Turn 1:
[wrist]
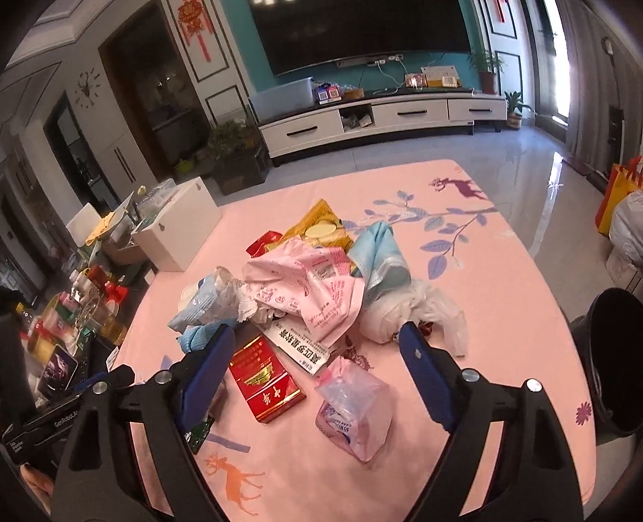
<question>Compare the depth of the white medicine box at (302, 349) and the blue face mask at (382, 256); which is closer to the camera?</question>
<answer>blue face mask</answer>
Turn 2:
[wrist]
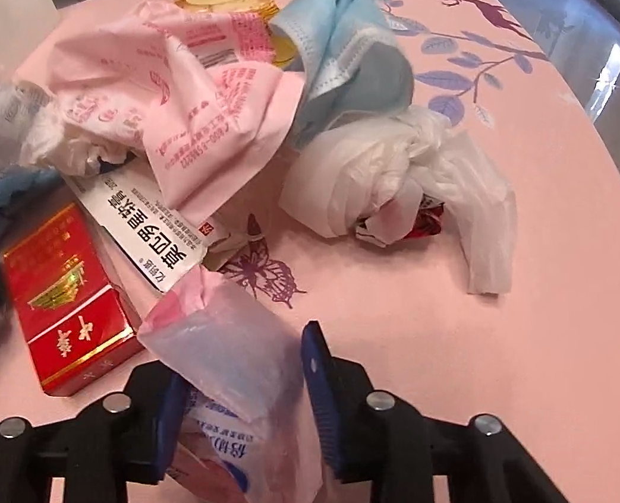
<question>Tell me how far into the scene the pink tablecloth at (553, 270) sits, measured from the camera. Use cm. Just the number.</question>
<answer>17</answer>
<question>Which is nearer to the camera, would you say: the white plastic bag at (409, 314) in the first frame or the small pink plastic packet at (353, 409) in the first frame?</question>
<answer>small pink plastic packet</answer>
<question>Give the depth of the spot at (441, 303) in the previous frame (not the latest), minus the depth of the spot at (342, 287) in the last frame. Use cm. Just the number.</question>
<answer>5</answer>
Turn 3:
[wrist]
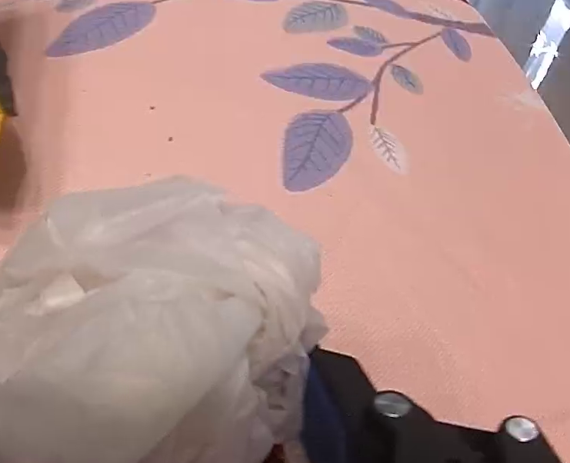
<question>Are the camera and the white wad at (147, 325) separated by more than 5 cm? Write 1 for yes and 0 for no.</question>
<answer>1</answer>
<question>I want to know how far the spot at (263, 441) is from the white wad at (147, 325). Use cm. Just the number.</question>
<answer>4</answer>
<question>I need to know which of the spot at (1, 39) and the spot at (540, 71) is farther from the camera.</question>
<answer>spot at (540, 71)</answer>
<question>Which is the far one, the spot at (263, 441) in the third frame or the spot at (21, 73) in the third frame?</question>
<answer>spot at (21, 73) in the third frame</answer>
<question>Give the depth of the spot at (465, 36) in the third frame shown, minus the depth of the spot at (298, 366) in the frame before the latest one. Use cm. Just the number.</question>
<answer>14</answer>
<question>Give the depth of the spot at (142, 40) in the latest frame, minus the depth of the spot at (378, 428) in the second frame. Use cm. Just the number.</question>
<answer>11</answer>
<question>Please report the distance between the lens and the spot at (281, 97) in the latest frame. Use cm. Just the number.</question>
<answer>18</answer>
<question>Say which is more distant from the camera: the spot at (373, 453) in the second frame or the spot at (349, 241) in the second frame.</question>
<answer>spot at (349, 241) in the second frame</answer>
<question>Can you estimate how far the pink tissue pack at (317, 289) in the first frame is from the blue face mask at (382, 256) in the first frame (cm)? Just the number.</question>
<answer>6</answer>
